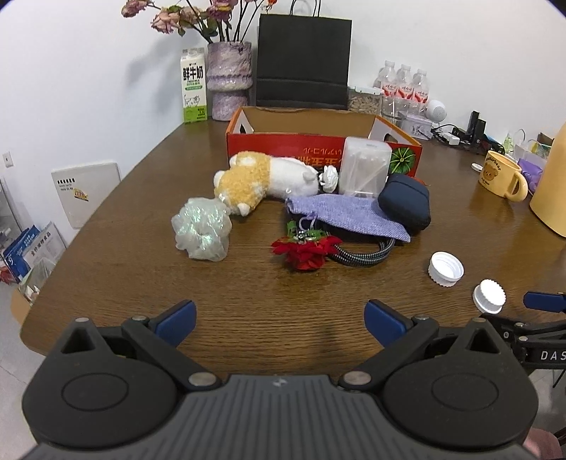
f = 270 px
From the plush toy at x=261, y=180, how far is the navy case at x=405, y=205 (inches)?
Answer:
About 7.0 in.
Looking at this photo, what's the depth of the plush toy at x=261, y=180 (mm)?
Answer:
Maybe 322 mm.
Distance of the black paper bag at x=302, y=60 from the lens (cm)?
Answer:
Estimated at 60.4 cm.
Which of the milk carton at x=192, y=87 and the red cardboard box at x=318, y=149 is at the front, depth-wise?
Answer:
The red cardboard box is nearer.
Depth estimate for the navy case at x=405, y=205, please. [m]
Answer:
Estimated at 0.292 m.
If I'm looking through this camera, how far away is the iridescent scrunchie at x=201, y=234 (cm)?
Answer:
Looks like 24.2 cm.
